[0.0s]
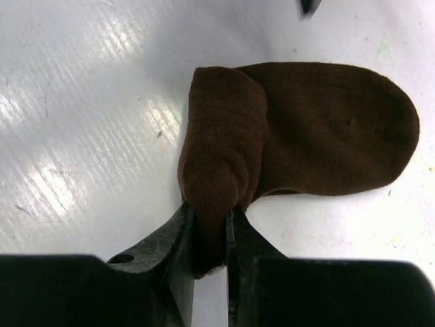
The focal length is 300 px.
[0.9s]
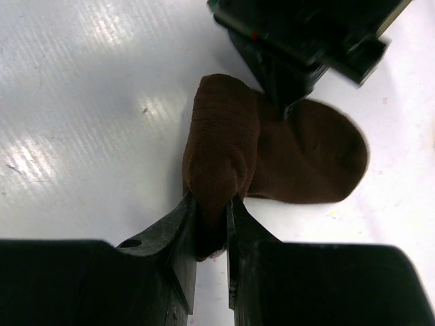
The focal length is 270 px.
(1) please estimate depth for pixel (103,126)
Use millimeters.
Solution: 157
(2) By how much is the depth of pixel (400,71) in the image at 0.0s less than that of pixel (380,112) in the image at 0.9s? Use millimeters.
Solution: 33
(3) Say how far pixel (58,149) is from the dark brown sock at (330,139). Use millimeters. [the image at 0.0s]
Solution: 148
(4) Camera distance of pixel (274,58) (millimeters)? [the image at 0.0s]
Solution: 181
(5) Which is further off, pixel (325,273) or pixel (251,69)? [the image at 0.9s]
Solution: pixel (251,69)
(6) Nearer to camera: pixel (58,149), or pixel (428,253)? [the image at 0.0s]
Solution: pixel (58,149)
